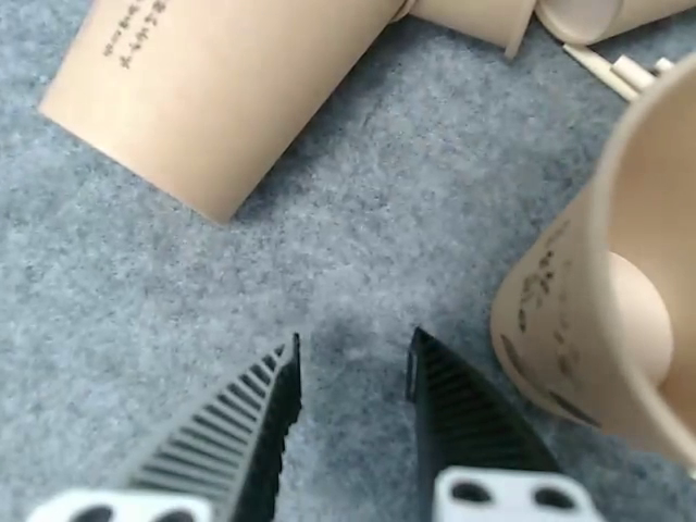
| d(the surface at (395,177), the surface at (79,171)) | 9.4 cm |
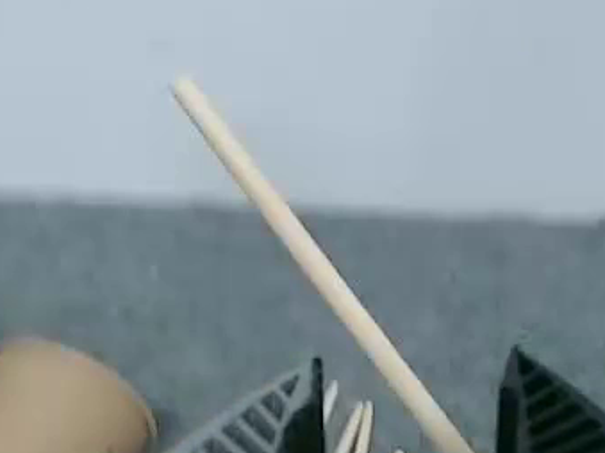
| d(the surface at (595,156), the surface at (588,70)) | 8.0 cm |
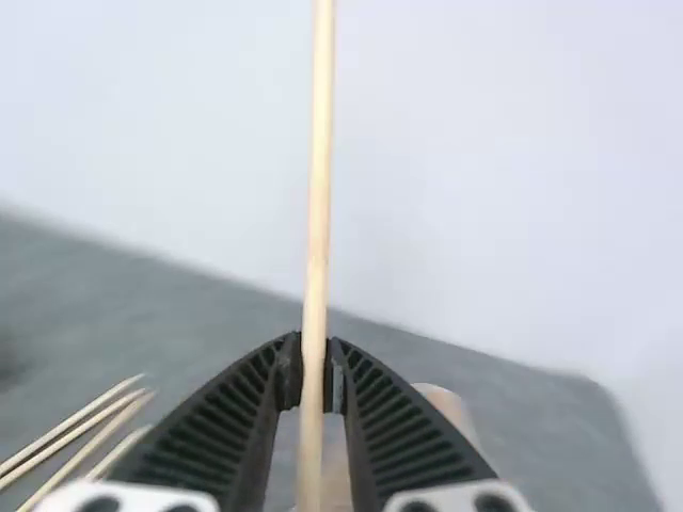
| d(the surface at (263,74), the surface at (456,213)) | 25.4 cm |
